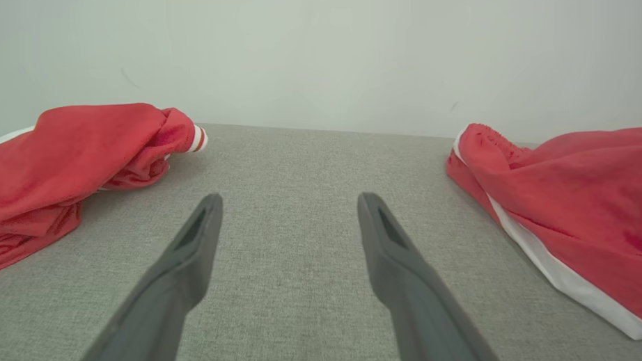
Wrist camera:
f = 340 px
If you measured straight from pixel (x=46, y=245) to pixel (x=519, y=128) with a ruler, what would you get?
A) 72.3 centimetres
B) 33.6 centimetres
A
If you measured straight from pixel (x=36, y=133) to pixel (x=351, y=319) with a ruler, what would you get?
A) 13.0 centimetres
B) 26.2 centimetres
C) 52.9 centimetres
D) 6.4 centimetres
B
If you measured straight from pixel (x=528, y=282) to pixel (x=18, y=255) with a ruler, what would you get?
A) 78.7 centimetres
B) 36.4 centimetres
B
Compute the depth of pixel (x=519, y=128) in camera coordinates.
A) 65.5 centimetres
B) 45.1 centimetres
A
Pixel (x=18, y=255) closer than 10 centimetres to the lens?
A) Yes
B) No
B
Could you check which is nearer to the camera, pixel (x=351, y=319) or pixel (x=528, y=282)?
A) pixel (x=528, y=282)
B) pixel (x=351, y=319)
B
